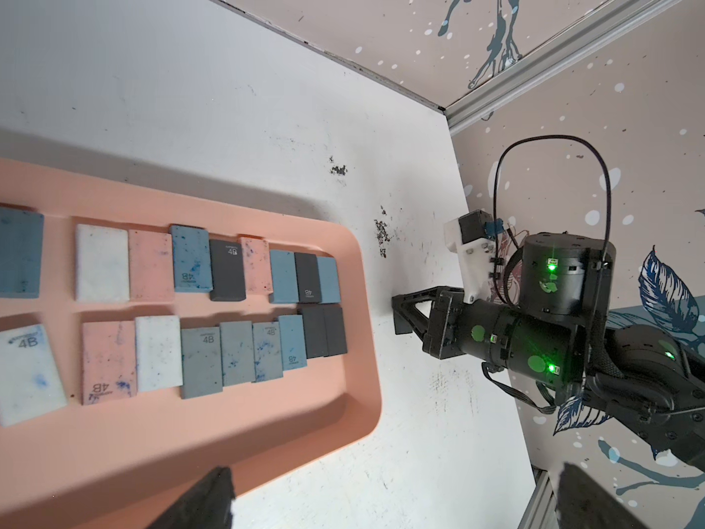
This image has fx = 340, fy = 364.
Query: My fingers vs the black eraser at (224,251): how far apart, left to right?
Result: 132mm left
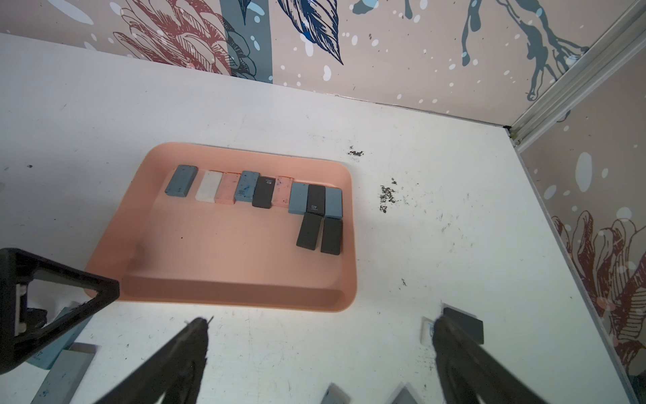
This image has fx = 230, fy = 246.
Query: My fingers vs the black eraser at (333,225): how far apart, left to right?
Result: 14mm right
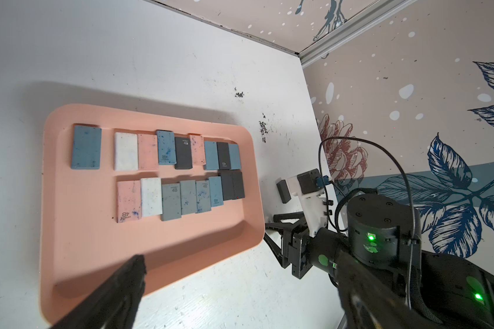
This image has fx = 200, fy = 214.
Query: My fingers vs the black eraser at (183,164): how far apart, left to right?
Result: 82mm left
